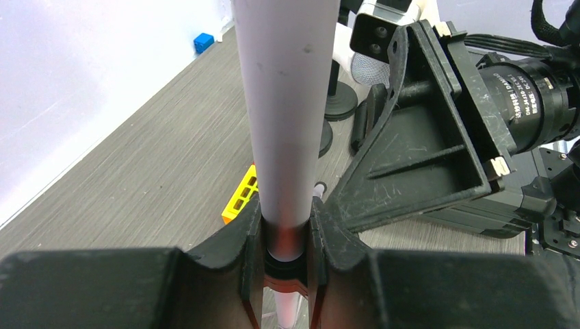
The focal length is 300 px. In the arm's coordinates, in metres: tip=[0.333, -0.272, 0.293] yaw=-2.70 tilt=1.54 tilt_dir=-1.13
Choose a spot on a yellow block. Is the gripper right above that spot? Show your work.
Yellow block: at (246, 190)
Going straight down, the gripper lands at: (292, 317)
Offset right in the picture ≈ -0.068 m
Offset up in the picture ≈ 0.166 m
Picture right, in the arm's axes = (cos(yaw), sin(yaw)) = (cos(-2.70), sin(-2.70)) = (-0.904, -0.427)
Picture up, in the arm's axes = (-sin(yaw), cos(yaw)) = (0.427, -0.904)
Move = offset right × picture right + offset up × picture up = -0.068 × (-0.904, -0.427) + 0.166 × (0.427, -0.904) = (0.132, -0.121) m
New position = tip + move = (0.333, -0.272) + (0.132, -0.121) = (0.465, -0.393) m
Distance to move = √(0.132² + (-0.121)²) = 0.179 m
Lined up (within 0.02 m)? 0.179 ≥ 0.02, so no
